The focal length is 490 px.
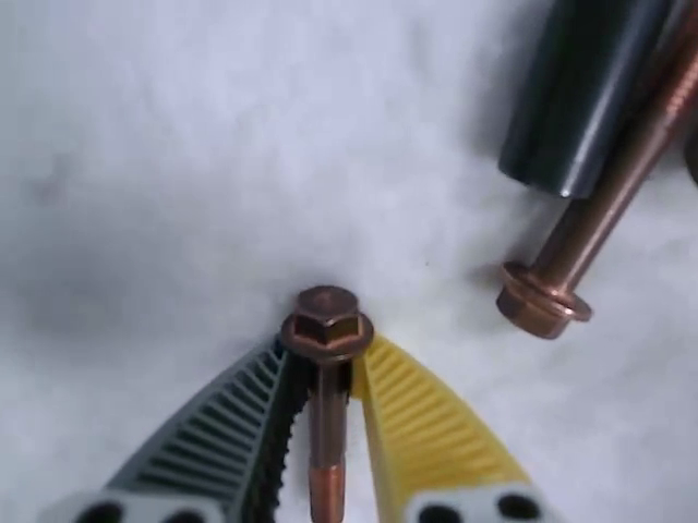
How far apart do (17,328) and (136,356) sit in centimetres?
2.8

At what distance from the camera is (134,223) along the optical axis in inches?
4.16

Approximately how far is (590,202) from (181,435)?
8.8 cm

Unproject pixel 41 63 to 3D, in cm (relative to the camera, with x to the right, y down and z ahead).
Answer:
(-5.8, -3.7, 9.2)

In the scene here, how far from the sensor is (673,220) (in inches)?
4.14

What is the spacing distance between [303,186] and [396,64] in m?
0.030

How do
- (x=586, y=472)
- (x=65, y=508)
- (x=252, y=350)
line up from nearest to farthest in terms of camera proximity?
(x=65, y=508), (x=252, y=350), (x=586, y=472)

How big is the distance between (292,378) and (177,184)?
4.8 centimetres

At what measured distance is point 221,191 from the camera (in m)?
0.102

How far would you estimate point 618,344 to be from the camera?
4.69 inches

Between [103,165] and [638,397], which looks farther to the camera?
[638,397]

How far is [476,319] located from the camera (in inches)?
4.58

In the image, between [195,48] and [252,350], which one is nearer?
[195,48]

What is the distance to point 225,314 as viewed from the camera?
116mm

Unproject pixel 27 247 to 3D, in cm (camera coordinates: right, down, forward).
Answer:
(-7.1, -0.3, 10.9)

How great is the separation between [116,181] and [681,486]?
0.557 feet

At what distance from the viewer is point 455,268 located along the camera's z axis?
110 millimetres

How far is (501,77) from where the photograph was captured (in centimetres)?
9.3

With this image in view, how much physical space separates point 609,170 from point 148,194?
0.298 feet

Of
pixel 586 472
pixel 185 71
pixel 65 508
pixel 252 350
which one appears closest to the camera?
pixel 65 508

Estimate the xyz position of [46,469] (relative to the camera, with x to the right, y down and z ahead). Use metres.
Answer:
(-0.086, 0.059, 0.139)

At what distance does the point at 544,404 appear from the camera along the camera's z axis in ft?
0.419

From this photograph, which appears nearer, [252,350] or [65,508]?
[65,508]
